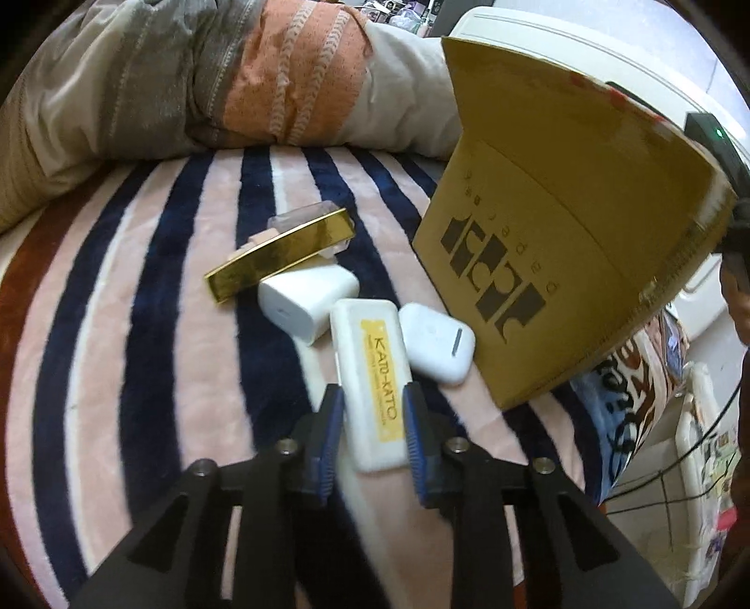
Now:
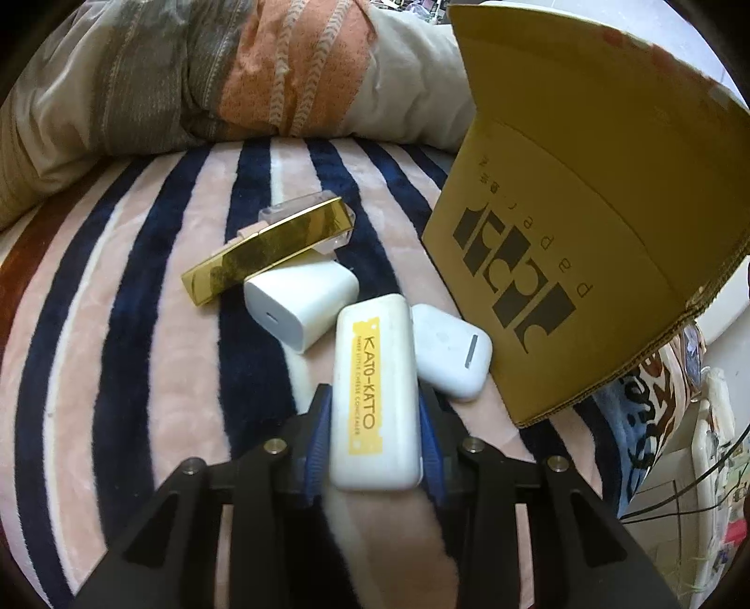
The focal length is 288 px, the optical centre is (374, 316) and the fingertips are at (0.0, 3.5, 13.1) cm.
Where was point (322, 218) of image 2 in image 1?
[328, 227]
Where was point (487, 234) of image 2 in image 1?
[471, 241]
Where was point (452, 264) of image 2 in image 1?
[440, 267]
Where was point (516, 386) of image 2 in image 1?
[497, 372]
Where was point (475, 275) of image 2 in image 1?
[460, 276]
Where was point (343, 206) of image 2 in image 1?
[346, 217]
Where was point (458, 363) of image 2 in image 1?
[445, 352]
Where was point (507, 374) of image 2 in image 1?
[489, 362]
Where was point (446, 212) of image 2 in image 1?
[435, 221]
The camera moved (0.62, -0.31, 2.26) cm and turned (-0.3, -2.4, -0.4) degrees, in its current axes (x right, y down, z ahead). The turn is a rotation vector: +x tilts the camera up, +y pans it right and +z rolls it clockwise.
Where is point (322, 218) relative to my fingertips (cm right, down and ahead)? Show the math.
In image 1: (328, 227)
Lens distortion: small
With the camera's turn undone = (328, 227) rotated by (0.3, 2.4, 0.4) degrees = (341, 226)
Parallax in x = 341 - 322 = 19 px
Pixels from centre = 341 - 374 = -33 px
Depth = (focal length · move right - pixels from centre · move ahead) / parallax = (288 · 0.62 - (-33) · 2.26) / 19 = (178.56 - (-74.58)) / 19 = 253.14 / 19 = 13.3 cm
Right of the camera ≈ -2.6 cm
Down from the camera ≈ -4.8 cm
Offset = (right, down, depth) - fingertips = (-2.6, -4.8, 13.3) - (0.0, 3.5, 13.1) = (-2.6, -8.3, 0.2) cm
Between the fingers? no
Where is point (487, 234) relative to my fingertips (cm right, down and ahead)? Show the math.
In image 1: (471, 241)
Lens distortion: small
With the camera's turn undone = (471, 241) rotated by (0.3, 2.4, 0.4) degrees = (485, 239)
Parallax in y = 239 - 234 = 5 px, too small to triangulate
Depth by eye ≈ 14.6 cm
Right of the camera ≈ 6.2 cm
Down from the camera ≈ -4.5 cm
Offset = (right, down, depth) - fingertips = (6.2, -4.5, 14.6) - (0.0, 3.5, 13.1) = (6.2, -8.0, 1.5) cm
Between the fingers? no
